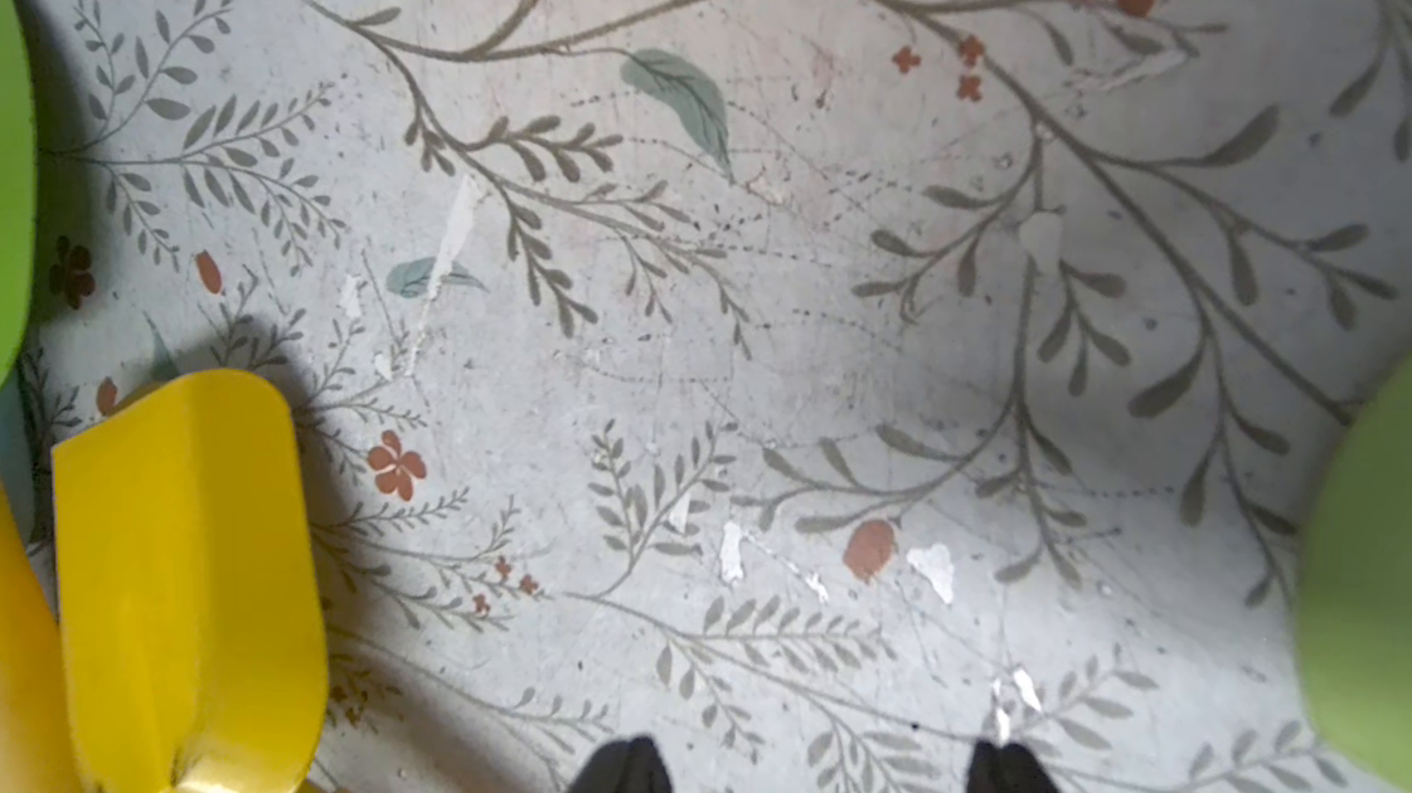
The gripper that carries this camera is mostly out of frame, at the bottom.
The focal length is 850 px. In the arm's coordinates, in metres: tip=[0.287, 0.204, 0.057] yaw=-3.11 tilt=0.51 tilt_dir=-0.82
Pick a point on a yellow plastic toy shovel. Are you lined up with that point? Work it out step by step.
Yellow plastic toy shovel: pixel (189, 594)
Spot straight below the gripper: (926, 604)
Gap right in the picture ≈ -0.137 m
Gap up in the picture ≈ -0.008 m
Picture right, in the arm's axes = (cos(yaw), sin(yaw)) = (cos(-3.11), sin(-3.11)) = (-1.000, -0.032)
Picture up, in the arm's axes = (-sin(yaw), cos(yaw)) = (0.032, -1.000)
Move = gap right * picture right + gap up * picture up = -0.137 * (-1.000, -0.032) + (-0.008) * (0.032, -1.000) = (0.137, 0.012) m
Goal = tip + move = (0.287, 0.204) + (0.137, 0.012) = (0.424, 0.216) m
Distance to move = sqrt(0.137^2 + 0.012^2) = 0.138 m
Lined up (within 0.02 m)? 0.138 >= 0.02, so no
